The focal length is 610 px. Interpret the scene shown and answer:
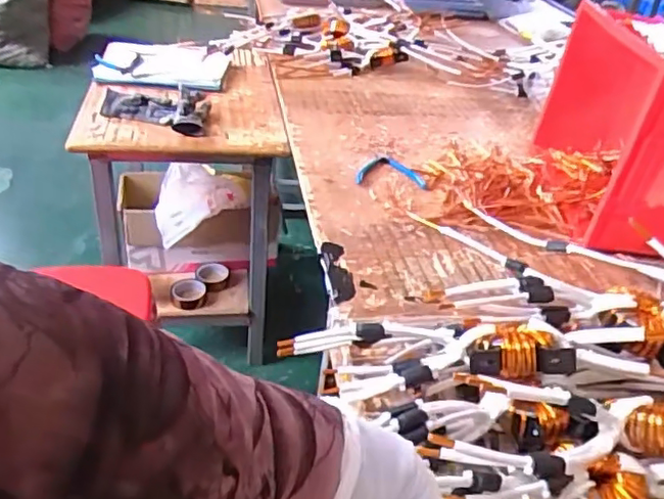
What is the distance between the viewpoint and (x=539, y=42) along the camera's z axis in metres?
1.684

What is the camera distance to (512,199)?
1030mm

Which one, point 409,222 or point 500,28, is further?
point 500,28

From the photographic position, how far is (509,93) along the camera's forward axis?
1.514 meters

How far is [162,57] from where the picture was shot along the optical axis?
155.8 centimetres

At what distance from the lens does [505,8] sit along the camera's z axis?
2233mm

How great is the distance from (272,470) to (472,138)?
1.072m

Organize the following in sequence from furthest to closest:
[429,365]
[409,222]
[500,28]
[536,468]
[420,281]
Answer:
1. [500,28]
2. [409,222]
3. [420,281]
4. [429,365]
5. [536,468]

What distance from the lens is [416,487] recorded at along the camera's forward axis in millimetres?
340

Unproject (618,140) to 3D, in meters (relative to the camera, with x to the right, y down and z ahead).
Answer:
(0.518, -0.197, 1.109)

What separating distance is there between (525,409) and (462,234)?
388 millimetres

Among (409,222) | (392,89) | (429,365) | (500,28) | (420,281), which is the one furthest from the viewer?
(500,28)

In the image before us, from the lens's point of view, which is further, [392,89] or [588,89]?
[392,89]

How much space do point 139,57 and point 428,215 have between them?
3.145ft

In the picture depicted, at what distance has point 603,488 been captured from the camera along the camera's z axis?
54.3 cm

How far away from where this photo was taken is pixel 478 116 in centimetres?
139.7

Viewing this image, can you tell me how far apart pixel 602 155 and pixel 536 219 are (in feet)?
0.868

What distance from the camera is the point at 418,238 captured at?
0.935 metres

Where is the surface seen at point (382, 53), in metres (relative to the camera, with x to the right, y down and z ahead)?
(0.127, -0.492, 1.544)

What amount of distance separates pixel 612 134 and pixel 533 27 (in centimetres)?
116.9

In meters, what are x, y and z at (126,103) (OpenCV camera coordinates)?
(-0.443, -0.313, 1.319)

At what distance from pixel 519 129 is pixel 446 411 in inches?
35.79
